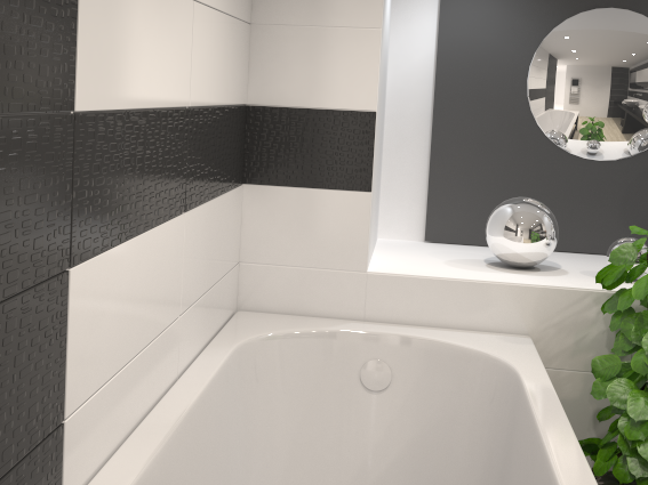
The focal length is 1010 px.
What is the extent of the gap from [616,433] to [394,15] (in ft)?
6.31

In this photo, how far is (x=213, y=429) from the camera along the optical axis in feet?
9.01

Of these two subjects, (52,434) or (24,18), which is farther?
(52,434)

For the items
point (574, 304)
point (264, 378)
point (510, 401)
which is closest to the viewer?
point (510, 401)

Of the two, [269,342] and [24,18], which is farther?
[269,342]

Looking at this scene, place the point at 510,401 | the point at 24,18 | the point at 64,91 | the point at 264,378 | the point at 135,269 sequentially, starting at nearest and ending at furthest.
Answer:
1. the point at 24,18
2. the point at 64,91
3. the point at 135,269
4. the point at 510,401
5. the point at 264,378

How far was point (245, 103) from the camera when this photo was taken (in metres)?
3.47

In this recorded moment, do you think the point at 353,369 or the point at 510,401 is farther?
the point at 353,369

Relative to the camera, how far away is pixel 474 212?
4.31 meters

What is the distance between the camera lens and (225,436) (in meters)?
2.91

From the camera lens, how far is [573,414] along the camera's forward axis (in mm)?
3556

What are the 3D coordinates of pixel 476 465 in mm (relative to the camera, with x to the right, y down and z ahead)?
(466, 686, 3233)

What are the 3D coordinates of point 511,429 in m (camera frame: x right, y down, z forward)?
(0.53, 0.53, 2.98)

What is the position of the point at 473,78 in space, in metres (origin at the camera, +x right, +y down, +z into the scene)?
(0.62, -0.68, 4.23)

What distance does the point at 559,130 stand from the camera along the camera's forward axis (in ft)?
13.8

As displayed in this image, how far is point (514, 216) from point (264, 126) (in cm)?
96

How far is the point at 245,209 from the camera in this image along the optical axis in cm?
356

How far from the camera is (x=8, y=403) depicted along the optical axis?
1.55 metres

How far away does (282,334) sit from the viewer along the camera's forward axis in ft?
11.0

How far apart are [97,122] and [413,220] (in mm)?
2616

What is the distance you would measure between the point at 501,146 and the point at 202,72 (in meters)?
1.84

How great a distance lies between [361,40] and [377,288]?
0.86 metres

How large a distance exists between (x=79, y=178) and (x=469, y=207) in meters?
2.72
